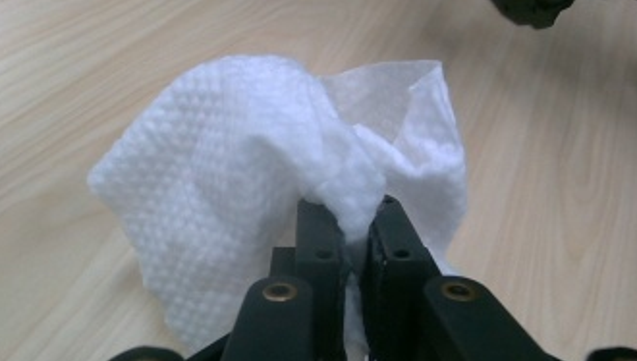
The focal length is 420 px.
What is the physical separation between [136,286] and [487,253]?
5.46 inches

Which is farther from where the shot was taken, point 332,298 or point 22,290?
point 22,290

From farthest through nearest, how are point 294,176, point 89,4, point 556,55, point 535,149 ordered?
point 556,55 → point 535,149 → point 89,4 → point 294,176

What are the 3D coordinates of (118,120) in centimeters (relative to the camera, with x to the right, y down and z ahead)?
(-7.9, -2.4, 16.4)

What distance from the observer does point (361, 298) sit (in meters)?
0.085

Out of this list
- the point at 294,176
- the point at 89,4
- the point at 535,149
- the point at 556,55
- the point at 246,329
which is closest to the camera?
the point at 246,329

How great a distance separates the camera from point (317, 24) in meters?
0.236

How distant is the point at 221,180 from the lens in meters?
0.092

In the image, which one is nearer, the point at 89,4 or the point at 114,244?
the point at 114,244

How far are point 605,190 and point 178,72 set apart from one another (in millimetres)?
225

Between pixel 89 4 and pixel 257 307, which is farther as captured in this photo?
pixel 89 4

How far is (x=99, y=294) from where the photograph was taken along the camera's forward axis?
0.414 ft

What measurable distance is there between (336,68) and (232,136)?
0.140 m

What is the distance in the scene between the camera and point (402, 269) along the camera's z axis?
0.237ft

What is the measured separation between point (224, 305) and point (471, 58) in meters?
0.224

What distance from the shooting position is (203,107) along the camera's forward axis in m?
0.094

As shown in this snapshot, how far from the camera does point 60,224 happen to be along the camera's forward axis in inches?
5.30

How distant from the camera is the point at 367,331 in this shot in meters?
0.081

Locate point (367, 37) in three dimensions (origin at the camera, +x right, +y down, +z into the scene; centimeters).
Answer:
(2.8, -8.1, 24.3)

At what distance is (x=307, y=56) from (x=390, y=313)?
0.169 meters

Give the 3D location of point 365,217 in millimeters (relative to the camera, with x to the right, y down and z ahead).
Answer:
(10, 8, 87)

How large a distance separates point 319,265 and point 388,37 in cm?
20.6

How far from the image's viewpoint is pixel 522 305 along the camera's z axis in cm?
16.8
